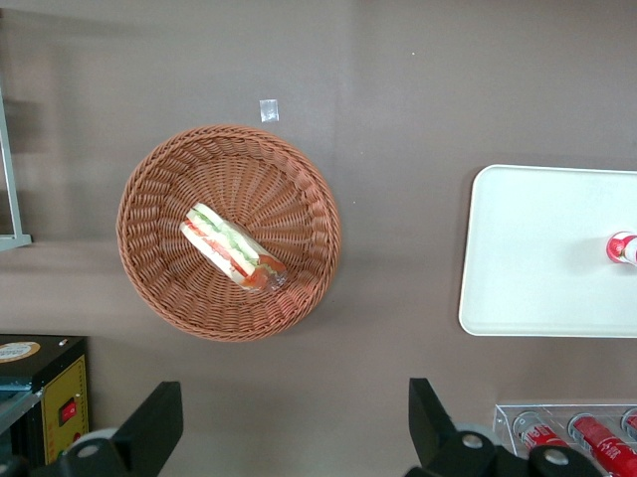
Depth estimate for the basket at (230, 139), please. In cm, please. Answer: approx. 50.0 cm
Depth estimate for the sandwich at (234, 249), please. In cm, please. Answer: approx. 46.7 cm
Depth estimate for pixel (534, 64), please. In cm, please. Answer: approx. 54.8 cm
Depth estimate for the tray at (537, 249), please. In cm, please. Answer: approx. 59.2 cm
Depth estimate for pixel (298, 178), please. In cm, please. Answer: approx. 53.0 cm
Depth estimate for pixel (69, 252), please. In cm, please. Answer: approx. 56.4 cm
